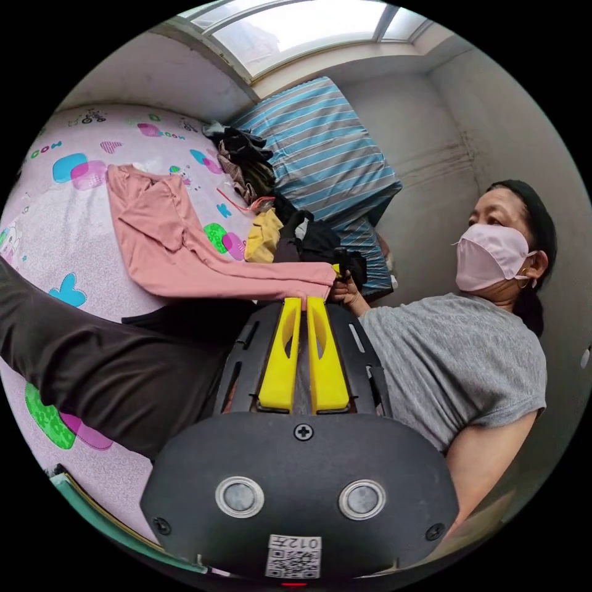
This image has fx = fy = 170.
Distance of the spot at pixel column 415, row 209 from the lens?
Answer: 146.1cm
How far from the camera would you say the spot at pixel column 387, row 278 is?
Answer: 149.0cm
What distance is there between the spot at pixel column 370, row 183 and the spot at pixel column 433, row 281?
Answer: 163.3cm
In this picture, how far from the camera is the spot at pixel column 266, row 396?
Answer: 6.3cm
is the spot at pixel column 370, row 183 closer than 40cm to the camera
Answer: nope
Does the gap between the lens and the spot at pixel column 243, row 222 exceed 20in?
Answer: yep
